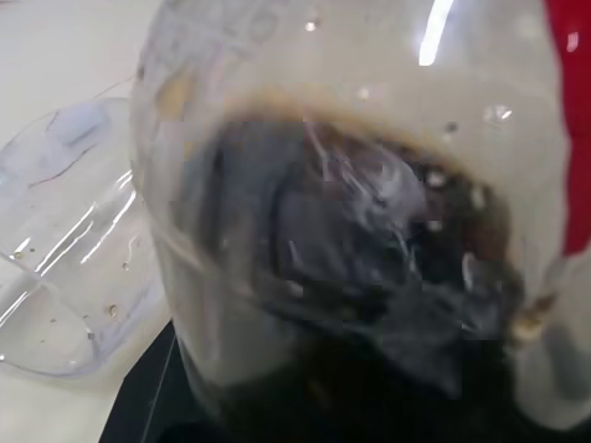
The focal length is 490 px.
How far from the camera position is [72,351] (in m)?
0.169

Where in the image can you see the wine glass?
(35, 282)

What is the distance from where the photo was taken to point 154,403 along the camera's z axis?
65 millimetres

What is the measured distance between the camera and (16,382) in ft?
0.530

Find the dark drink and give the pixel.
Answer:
(378, 345)

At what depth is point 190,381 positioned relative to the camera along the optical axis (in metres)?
0.063

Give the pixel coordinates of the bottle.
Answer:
(404, 209)

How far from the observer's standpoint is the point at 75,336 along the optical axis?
17.3 centimetres

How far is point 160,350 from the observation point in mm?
77
